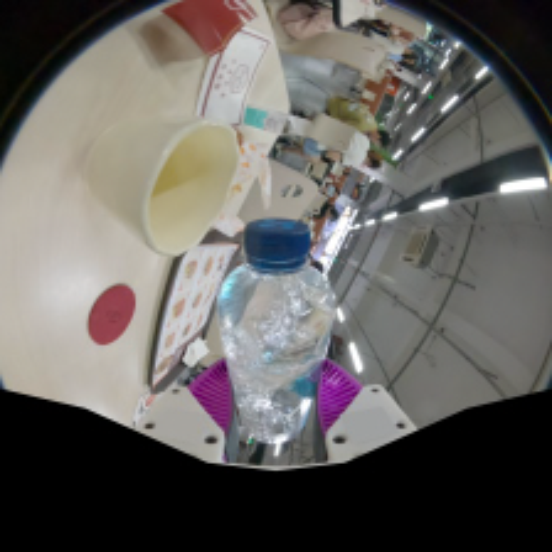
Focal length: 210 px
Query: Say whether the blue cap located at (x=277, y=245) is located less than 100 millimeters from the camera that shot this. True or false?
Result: True
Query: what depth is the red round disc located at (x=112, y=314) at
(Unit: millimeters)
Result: 206 millimeters
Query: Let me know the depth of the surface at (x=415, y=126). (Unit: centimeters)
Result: 460.7 centimeters
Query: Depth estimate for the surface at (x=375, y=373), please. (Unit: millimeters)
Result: 3991 millimeters
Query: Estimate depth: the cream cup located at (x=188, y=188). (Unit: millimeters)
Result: 155 millimeters
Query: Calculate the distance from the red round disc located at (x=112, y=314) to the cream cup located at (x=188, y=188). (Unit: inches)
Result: 7.3 inches
